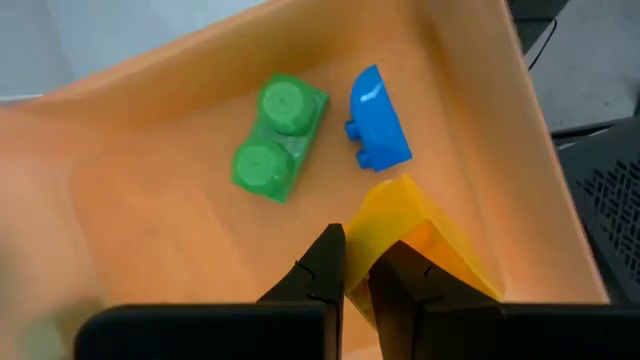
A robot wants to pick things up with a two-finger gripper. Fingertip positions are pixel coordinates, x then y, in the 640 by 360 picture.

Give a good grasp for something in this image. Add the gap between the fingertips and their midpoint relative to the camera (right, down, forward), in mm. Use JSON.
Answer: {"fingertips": [[239, 121], [328, 157]], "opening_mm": 55, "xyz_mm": [-21, -24, 180]}

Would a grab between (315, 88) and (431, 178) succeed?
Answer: No

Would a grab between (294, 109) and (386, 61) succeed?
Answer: No

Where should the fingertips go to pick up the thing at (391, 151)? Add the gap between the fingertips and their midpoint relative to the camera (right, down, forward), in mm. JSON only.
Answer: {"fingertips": [[323, 154], [420, 117]], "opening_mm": 57, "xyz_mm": [28, -25, 178]}

